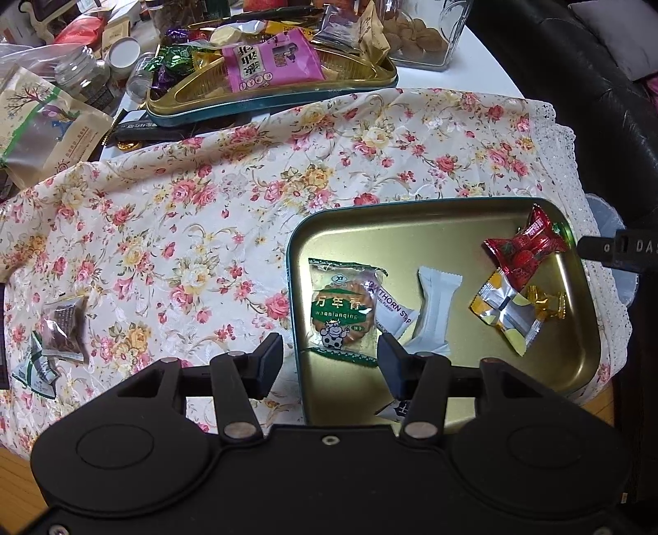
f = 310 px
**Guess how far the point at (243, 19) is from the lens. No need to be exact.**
0.29 meters

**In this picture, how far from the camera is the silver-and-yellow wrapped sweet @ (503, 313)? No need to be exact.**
0.26 meters

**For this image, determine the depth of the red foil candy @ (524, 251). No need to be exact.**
0.26 meters

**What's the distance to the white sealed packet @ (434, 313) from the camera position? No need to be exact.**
0.25 meters

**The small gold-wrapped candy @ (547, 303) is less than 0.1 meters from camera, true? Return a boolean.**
false

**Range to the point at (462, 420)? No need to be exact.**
0.23 meters

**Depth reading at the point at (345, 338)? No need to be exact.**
0.24 meters

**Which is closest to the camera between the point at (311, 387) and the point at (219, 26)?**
the point at (311, 387)

